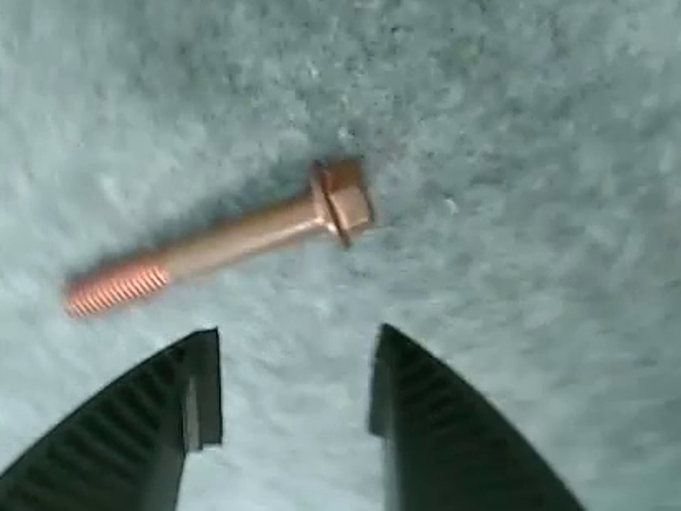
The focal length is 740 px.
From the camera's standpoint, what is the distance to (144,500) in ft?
0.299

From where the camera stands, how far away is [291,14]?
0.503 feet

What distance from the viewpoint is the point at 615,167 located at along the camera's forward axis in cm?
17.2

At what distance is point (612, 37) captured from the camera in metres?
0.160

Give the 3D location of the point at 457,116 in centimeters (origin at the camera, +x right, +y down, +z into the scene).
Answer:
(2.5, -3.0, 16.5)

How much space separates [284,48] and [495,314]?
0.265ft

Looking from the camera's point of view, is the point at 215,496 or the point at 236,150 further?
the point at 215,496

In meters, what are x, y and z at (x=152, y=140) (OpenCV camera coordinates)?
(-0.042, -0.026, 0.162)

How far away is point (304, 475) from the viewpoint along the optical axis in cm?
20.0

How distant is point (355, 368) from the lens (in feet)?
0.617

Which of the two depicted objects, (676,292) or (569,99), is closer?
(569,99)

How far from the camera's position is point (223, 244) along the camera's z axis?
167 mm

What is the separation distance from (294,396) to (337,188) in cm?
6.0

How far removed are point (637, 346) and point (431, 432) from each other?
0.100m

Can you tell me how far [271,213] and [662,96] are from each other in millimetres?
87

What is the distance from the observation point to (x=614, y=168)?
172 millimetres

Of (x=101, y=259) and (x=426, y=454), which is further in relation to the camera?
(x=101, y=259)
